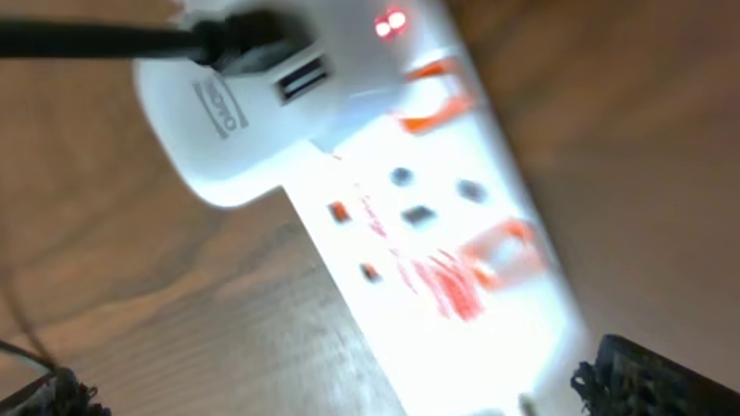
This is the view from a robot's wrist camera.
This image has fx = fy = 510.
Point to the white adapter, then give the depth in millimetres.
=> (216, 112), 127 mm
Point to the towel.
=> I can't find the towel in this picture.
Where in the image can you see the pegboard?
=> I'd need a view that shows the pegboard, and this one doesn't.
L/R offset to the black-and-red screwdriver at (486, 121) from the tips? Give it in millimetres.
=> The camera can't see the black-and-red screwdriver from here.
